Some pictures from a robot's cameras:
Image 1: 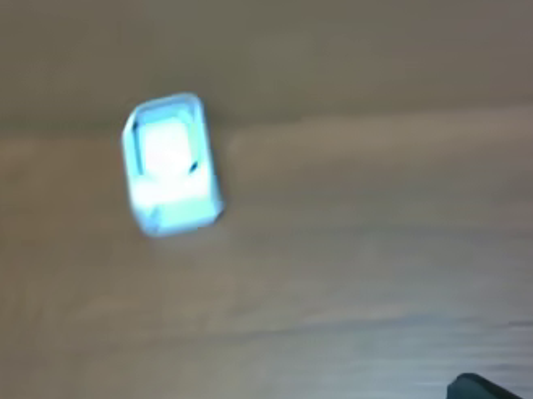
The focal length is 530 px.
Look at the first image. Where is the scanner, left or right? left
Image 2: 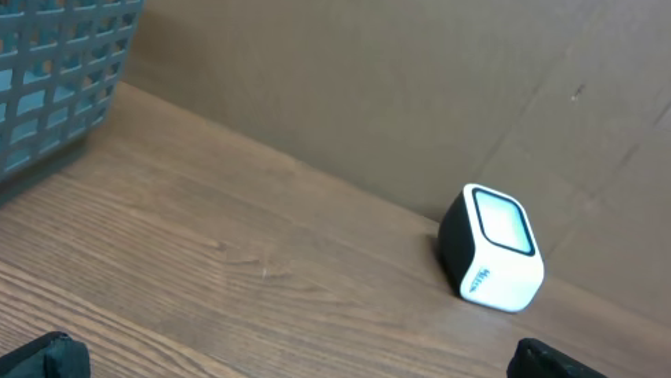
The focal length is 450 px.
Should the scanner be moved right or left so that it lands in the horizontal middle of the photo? left
